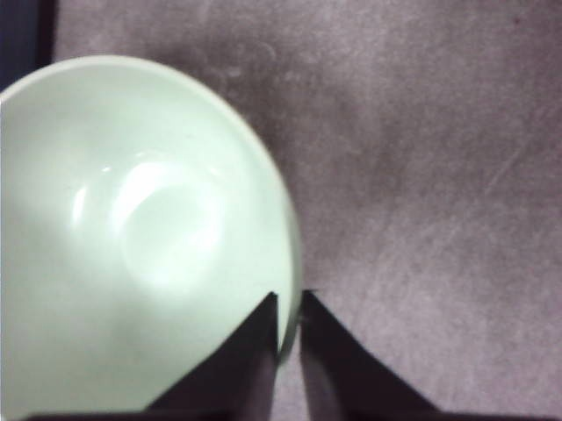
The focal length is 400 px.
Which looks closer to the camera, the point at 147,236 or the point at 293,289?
the point at 293,289

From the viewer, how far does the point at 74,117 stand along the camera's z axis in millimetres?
148

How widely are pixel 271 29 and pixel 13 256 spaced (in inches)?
5.50

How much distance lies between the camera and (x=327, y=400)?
0.259 feet

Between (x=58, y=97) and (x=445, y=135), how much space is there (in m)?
0.145

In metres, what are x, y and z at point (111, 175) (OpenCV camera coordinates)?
(-0.075, -0.014, 0.168)

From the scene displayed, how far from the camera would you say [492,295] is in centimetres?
15.8

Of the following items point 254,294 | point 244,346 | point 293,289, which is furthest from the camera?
point 254,294

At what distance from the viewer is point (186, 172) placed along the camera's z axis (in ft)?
0.546

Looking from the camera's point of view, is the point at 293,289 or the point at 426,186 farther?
the point at 426,186

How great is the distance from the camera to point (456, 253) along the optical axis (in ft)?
0.524

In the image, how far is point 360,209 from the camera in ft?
0.546

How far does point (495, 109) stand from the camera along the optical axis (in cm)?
15.5

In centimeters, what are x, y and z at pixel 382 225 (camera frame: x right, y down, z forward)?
(3.9, 0.7, 16.5)

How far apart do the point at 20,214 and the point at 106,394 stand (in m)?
0.077

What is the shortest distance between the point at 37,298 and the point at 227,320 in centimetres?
7.7

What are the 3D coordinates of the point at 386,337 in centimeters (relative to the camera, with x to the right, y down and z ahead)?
(4.1, 5.4, 16.7)

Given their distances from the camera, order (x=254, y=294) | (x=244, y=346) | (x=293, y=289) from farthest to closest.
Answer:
(x=254, y=294)
(x=293, y=289)
(x=244, y=346)

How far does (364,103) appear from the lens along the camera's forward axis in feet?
0.538

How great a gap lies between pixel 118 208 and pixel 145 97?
0.056m

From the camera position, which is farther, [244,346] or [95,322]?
[95,322]

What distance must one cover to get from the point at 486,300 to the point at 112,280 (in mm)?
156

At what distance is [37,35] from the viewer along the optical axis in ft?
0.604
